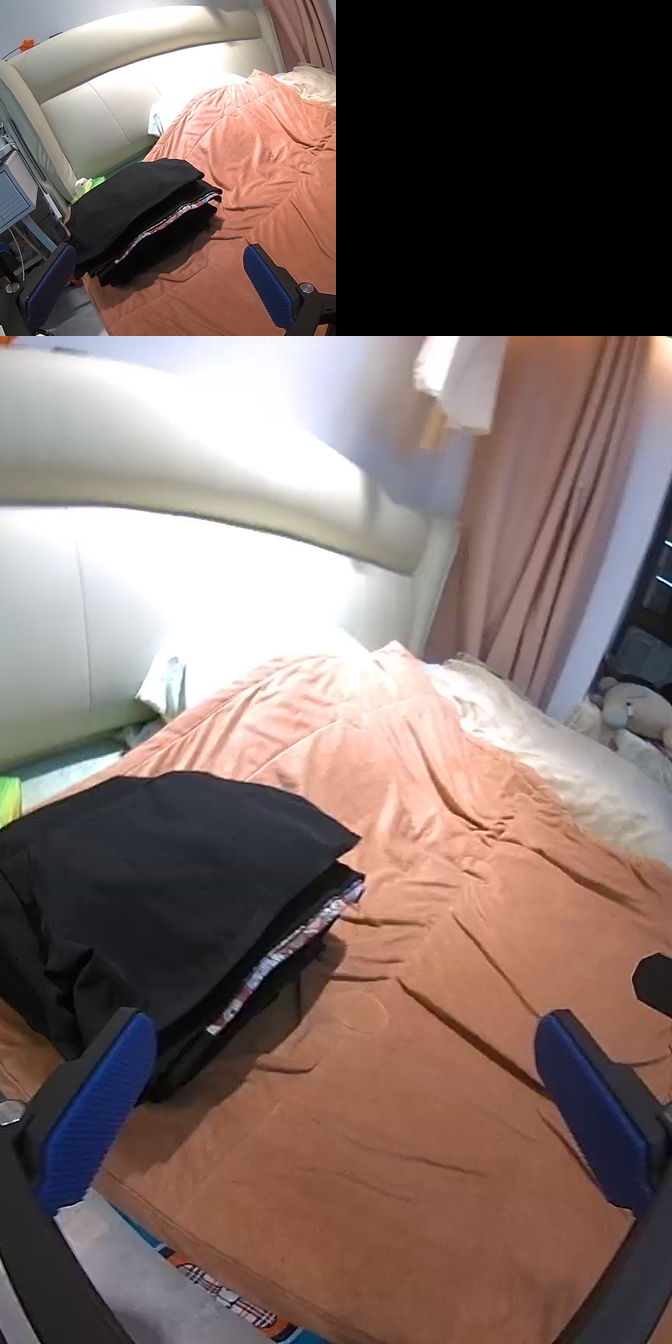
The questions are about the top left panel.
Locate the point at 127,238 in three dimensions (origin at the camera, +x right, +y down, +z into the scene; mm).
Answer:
(-76, 134, 375)

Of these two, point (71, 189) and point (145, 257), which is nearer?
point (145, 257)

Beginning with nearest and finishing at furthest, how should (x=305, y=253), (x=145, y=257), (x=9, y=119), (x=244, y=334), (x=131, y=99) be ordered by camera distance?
1. (x=244, y=334)
2. (x=305, y=253)
3. (x=145, y=257)
4. (x=9, y=119)
5. (x=131, y=99)

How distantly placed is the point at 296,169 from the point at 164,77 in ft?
2.116

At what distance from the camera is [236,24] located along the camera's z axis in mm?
975

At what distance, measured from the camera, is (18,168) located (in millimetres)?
592

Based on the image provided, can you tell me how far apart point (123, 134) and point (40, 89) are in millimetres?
417

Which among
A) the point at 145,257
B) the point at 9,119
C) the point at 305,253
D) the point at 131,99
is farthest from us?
the point at 131,99

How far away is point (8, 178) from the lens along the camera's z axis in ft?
1.655

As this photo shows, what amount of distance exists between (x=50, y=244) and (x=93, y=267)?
0.452m

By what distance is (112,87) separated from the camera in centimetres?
80.2

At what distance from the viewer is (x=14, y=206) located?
52.4cm

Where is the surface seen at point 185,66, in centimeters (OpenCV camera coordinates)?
(8.3, -47.2, 87.7)

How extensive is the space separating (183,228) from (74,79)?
72.5 cm

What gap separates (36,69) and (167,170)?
0.692 meters

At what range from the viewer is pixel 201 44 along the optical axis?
0.893m

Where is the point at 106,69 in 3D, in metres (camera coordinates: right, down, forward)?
(-0.251, -0.425, 0.787)

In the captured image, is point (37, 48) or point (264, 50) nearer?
point (37, 48)

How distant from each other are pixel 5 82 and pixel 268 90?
1004mm

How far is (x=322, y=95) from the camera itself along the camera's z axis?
28.60 inches

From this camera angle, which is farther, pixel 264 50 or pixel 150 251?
pixel 264 50

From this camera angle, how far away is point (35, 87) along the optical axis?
0.683 meters

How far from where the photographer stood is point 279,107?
2.171ft
